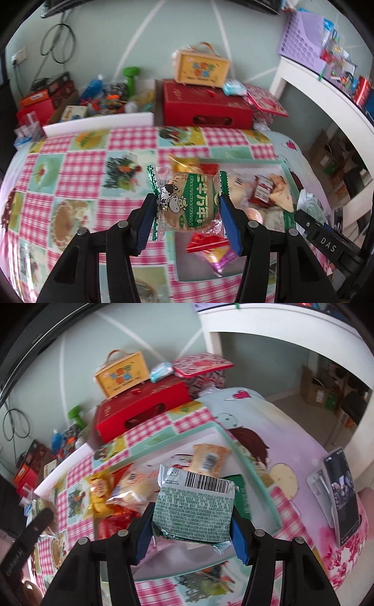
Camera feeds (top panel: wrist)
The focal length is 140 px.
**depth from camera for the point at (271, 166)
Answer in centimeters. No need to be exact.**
34

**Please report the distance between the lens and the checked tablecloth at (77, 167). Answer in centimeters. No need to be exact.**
27

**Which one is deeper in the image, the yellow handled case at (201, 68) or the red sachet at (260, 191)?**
yellow handled case

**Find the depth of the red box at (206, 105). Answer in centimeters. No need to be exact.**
45

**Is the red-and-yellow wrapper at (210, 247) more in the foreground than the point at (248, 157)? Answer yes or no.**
Yes.

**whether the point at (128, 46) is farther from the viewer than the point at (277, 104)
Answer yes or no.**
No.

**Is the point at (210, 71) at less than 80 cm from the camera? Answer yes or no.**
Yes.

